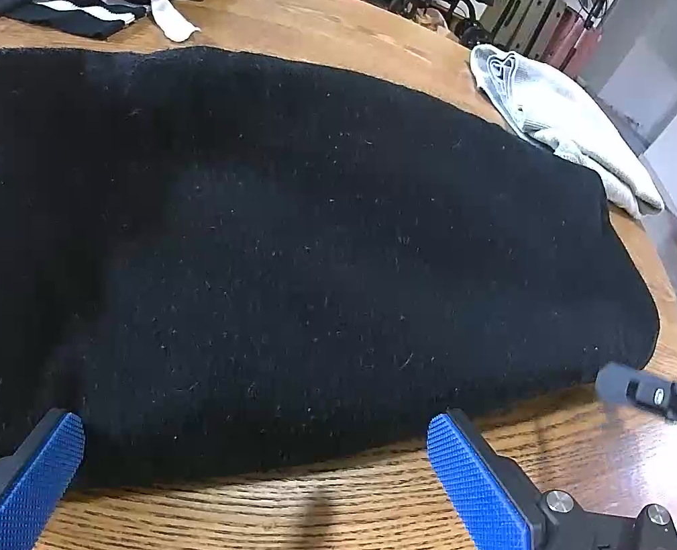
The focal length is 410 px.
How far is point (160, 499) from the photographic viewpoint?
0.12 meters

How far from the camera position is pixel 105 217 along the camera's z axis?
0.403 feet

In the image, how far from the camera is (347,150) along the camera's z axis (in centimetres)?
17.0

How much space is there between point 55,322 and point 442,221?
0.16 meters

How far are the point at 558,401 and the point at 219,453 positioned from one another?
20.7 centimetres

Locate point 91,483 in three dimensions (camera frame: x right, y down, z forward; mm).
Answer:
(-75, 66, 101)

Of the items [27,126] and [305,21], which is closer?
[27,126]

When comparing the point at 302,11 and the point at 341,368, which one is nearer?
the point at 341,368

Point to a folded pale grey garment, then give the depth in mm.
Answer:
[568, 128], 424 mm

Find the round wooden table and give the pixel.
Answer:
(274,512)

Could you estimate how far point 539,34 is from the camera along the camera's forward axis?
2195 mm

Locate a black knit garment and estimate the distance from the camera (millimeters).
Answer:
(259, 250), 144 millimeters

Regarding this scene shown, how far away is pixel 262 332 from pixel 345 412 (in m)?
0.04

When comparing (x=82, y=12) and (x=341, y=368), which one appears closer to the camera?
(x=341, y=368)

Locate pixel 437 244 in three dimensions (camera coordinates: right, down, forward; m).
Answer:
(0.045, -0.014, 0.183)

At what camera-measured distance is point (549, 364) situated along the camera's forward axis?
187mm

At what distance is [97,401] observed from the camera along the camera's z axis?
0.10 m

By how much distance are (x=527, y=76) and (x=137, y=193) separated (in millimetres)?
477

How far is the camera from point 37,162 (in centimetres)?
10.6

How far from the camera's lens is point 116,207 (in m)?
0.13
